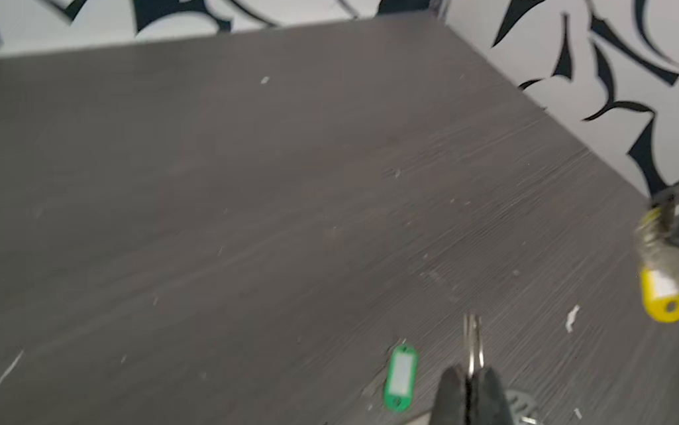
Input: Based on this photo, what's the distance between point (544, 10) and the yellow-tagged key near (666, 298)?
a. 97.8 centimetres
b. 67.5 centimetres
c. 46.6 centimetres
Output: b
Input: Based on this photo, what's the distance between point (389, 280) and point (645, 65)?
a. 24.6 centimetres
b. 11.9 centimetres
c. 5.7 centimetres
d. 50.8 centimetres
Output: d
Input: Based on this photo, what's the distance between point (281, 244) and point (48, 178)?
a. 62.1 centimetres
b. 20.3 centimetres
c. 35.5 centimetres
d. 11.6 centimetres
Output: b
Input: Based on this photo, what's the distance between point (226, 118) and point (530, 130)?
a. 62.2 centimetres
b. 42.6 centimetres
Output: b
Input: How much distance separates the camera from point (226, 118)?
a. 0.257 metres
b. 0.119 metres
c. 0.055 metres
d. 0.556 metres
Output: d
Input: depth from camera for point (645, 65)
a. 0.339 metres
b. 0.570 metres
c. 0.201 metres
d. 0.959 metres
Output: b
